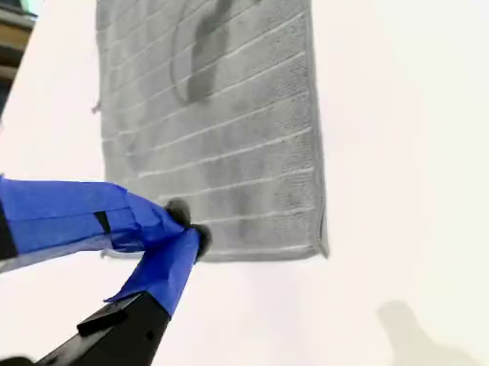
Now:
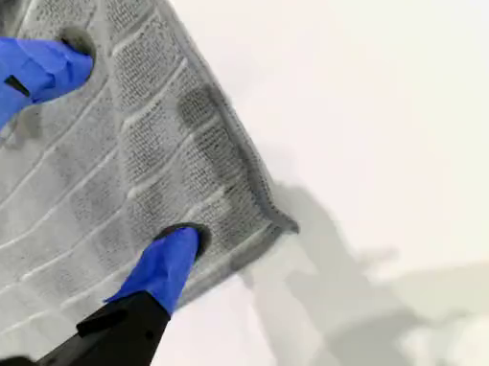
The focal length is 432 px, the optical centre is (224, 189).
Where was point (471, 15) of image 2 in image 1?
out of view
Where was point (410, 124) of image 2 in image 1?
[433, 179]
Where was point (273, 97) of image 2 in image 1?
[356, 134]
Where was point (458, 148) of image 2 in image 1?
[455, 204]
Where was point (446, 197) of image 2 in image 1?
[437, 232]
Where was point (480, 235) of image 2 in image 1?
[449, 262]
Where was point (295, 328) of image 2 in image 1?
[315, 287]
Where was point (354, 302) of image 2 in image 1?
[358, 281]
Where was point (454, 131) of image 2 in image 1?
[456, 193]
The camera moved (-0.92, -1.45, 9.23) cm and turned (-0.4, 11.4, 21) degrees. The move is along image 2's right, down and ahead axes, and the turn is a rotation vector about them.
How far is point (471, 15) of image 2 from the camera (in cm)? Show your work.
Match in image 1: out of view, so can't triangulate
Depth by eye ~ 12.8 cm
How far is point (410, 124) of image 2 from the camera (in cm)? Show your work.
Match in image 1: (433, 179)
Lens distortion: small
Without the rotation = (433, 179) rotated by (0.4, -11.4, -21) degrees = (321, 123)
Parallax in x = 321 - 410 = -89 px
Pixels from centre = 321 - 224 = 97 px
Depth = (focal length * move right - pixels from centre * move ahead) / parallax = (432 * (-0.92) - 97 * 9.23) / (-89) = (-397.44 - 895.31) / (-89) = -1292.75 / (-89) = 14.5 cm
